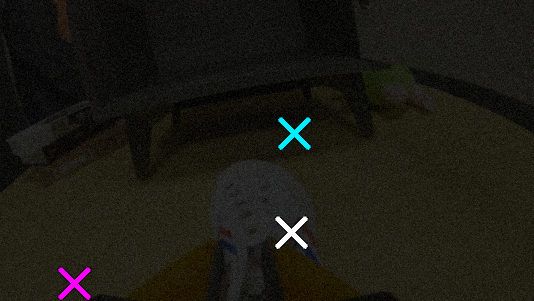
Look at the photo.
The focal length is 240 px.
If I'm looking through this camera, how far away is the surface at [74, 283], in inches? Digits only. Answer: 6.1
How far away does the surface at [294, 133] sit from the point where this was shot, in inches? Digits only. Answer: 17.8
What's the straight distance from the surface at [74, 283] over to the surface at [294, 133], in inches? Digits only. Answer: 17.2
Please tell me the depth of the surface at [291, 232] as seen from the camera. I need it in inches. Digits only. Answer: 6.4
